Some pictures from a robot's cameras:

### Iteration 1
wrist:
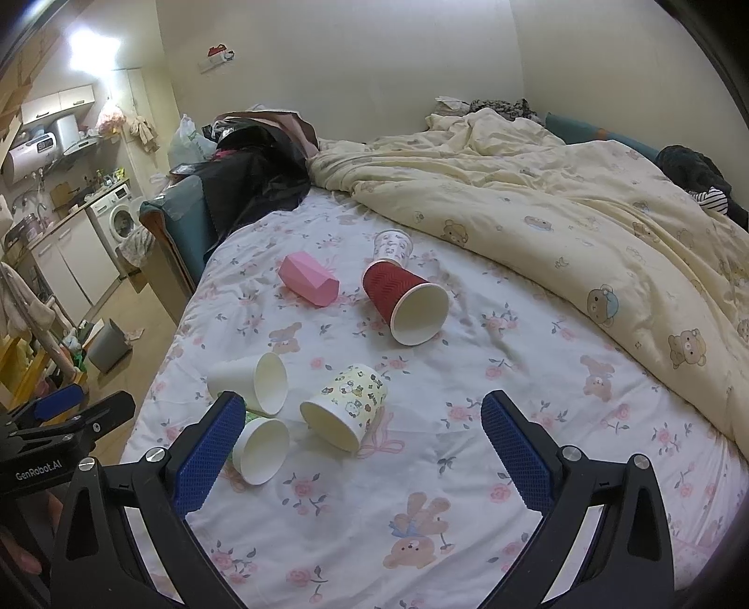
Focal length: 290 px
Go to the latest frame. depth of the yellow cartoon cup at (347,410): 25 cm

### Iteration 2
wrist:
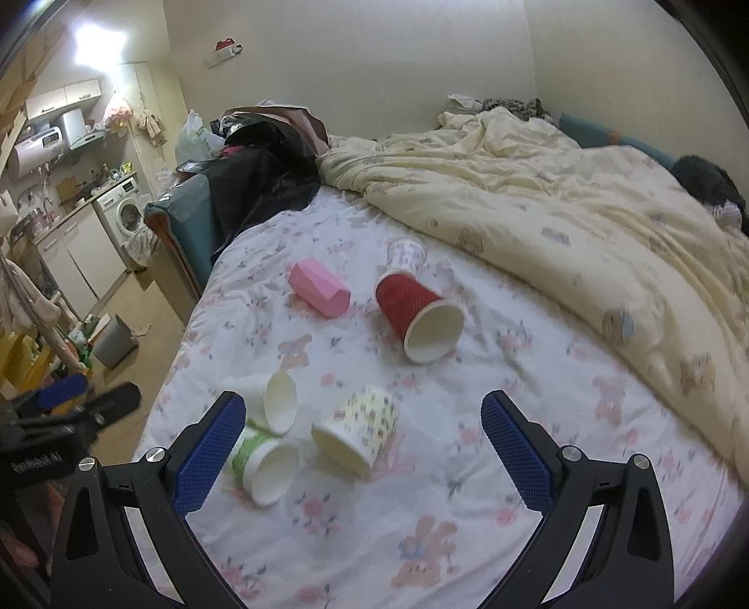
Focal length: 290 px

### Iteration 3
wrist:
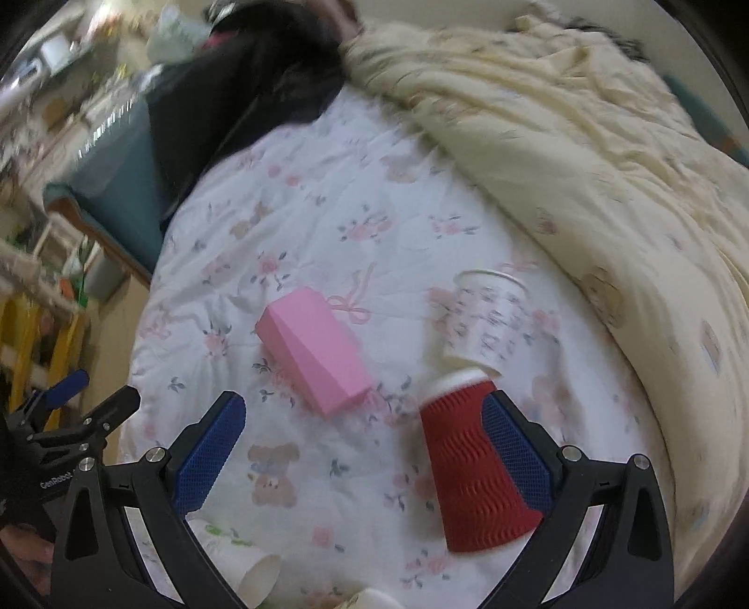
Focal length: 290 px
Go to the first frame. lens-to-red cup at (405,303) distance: 34 cm
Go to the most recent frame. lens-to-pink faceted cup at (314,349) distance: 21 cm
